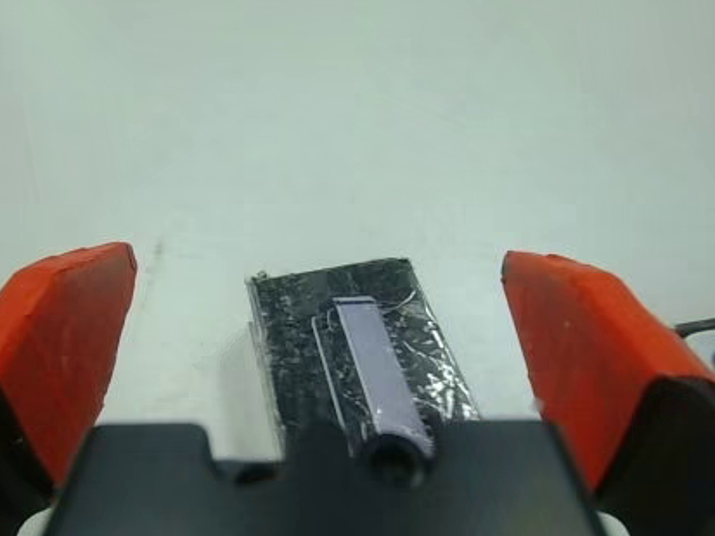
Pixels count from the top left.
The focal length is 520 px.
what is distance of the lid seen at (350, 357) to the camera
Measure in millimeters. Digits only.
156

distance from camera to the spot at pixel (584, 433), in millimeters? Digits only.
91

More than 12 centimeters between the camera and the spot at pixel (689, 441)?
no

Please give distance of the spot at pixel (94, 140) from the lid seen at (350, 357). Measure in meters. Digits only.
0.167

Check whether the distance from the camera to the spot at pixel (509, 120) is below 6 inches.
no

